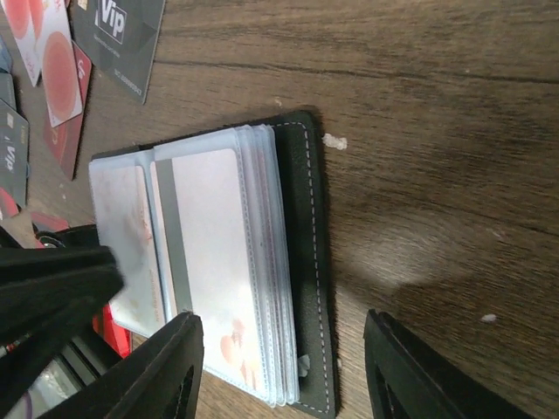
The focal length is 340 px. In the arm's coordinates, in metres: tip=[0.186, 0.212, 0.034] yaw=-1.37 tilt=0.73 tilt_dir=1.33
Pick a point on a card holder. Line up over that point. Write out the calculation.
Card holder: at (298, 133)
Going straight down, the gripper lands at: (321, 309)
Offset right in the picture ≈ -0.009 m
Offset up in the picture ≈ 0.056 m
Picture right, in the arm's axes = (cos(yaw), sin(yaw)) = (cos(-1.37), sin(-1.37)) = (0.199, -0.980)
Picture up, in the arm's axes = (-sin(yaw), cos(yaw)) = (0.980, 0.199)
Move = offset right × picture right + offset up × picture up = -0.009 × (0.199, -0.980) + 0.056 × (0.980, 0.199) = (0.053, 0.020) m
Goal = tip + move = (0.186, 0.212) + (0.053, 0.020) = (0.239, 0.232) m
Distance to move = √(0.053² + 0.020²) = 0.057 m
Lined up to begin with (within 0.02 m)? 0.057 ≥ 0.02, so no
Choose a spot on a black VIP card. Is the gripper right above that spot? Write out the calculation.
Black VIP card: at (14, 127)
Going straight down, the gripper lands at: (321, 309)
Offset right in the picture ≈ -0.300 m
Offset up in the picture ≈ 0.075 m
Picture right, in the arm's axes = (cos(yaw), sin(yaw)) = (cos(-1.37), sin(-1.37)) = (0.199, -0.980)
Picture up, in the arm's axes = (-sin(yaw), cos(yaw)) = (0.980, 0.199)
Move = offset right × picture right + offset up × picture up = -0.300 × (0.199, -0.980) + 0.075 × (0.980, 0.199) = (0.014, 0.309) m
Goal = tip + move = (0.186, 0.212) + (0.014, 0.309) = (0.200, 0.521) m
Distance to move = √(0.014² + 0.309²) = 0.309 m
Lined up (within 0.02 m)? 0.309 ≥ 0.02, so no
